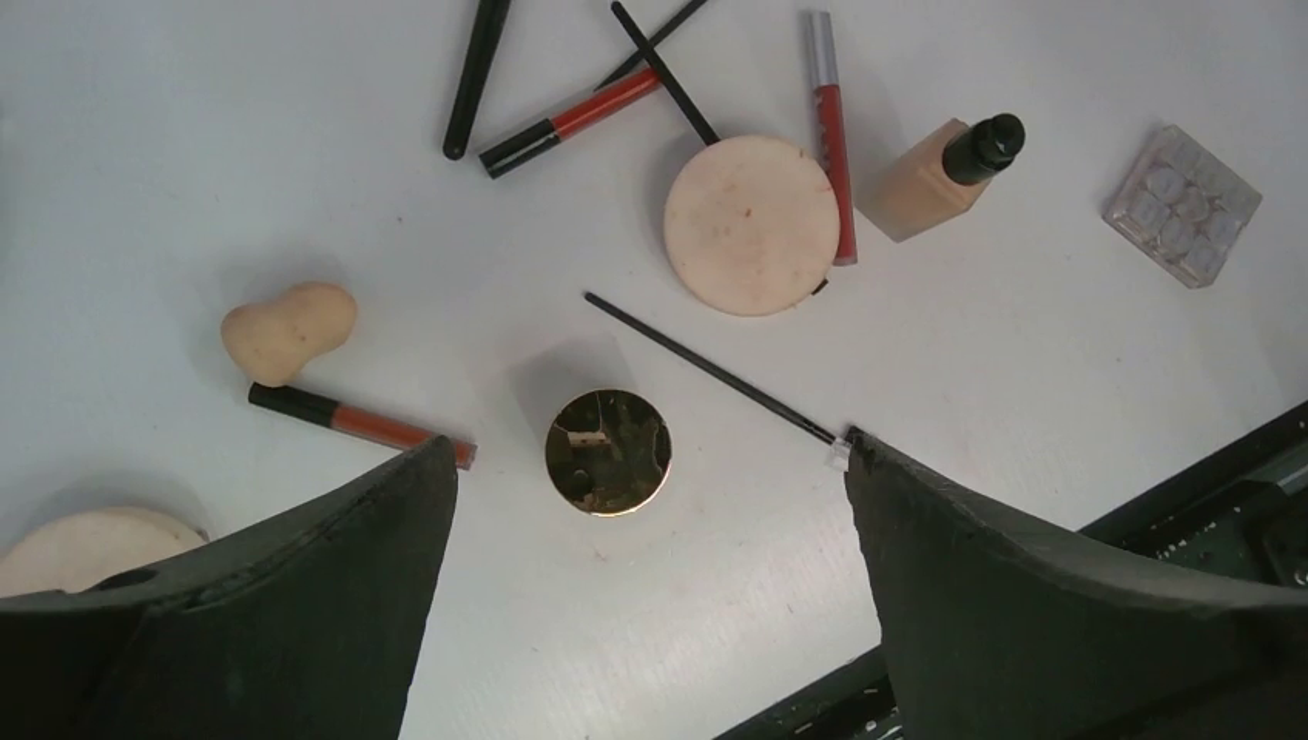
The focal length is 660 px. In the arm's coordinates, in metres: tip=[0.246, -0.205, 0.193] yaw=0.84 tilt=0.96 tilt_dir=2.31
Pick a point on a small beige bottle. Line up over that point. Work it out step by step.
Small beige bottle: pixel (933, 184)
Spot straight below the gripper: (607, 438)
Offset right in the picture ≈ 0.142 m
Offset up in the picture ≈ 0.111 m
Picture right, in the arm's axes = (cos(yaw), sin(yaw)) = (cos(0.84), sin(0.84)) = (0.667, 0.745)
Picture up, in the arm's axes = (-sin(yaw), cos(yaw)) = (-0.745, 0.667)
Move = offset right * picture right + offset up * picture up = 0.142 * (0.667, 0.745) + 0.111 * (-0.745, 0.667) = (0.012, 0.180) m
Goal = tip + move = (0.246, -0.205) + (0.012, 0.180) = (0.258, -0.025) m
Distance to move = sqrt(0.012^2 + 0.180^2) = 0.180 m
Already lined up (within 0.02 m)? 0.180 >= 0.02, so no
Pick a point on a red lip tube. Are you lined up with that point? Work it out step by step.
Red lip tube: pixel (560, 127)
Spot straight below the gripper: (607, 438)
Offset right in the picture ≈ -0.022 m
Offset up in the picture ≈ 0.150 m
Picture right, in the arm's axes = (cos(yaw), sin(yaw)) = (cos(0.84), sin(0.84)) = (0.667, 0.745)
Picture up, in the arm's axes = (-sin(yaw), cos(yaw)) = (-0.745, 0.667)
Move = offset right * picture right + offset up * picture up = -0.022 * (0.667, 0.745) + 0.150 * (-0.745, 0.667) = (-0.126, 0.084) m
Goal = tip + move = (0.246, -0.205) + (-0.126, 0.084) = (0.120, -0.121) m
Distance to move = sqrt((-0.126)^2 + 0.084^2) = 0.151 m
Lined up (within 0.02 m)? 0.151 >= 0.02, so no
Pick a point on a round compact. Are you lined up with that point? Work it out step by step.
Round compact: pixel (751, 215)
Spot straight below the gripper: (607, 438)
Offset right in the picture ≈ 0.072 m
Offset up in the picture ≈ 0.107 m
Picture right, in the arm's axes = (cos(yaw), sin(yaw)) = (cos(0.84), sin(0.84)) = (0.667, 0.745)
Picture up, in the arm's axes = (-sin(yaw), cos(yaw)) = (-0.745, 0.667)
Move = offset right * picture right + offset up * picture up = 0.072 * (0.667, 0.745) + 0.107 * (-0.745, 0.667) = (-0.032, 0.125) m
Goal = tip + move = (0.246, -0.205) + (-0.032, 0.125) = (0.214, -0.080) m
Distance to move = sqrt((-0.032)^2 + 0.125^2) = 0.129 m
Lined up (within 0.02 m)? 0.129 >= 0.02, so no
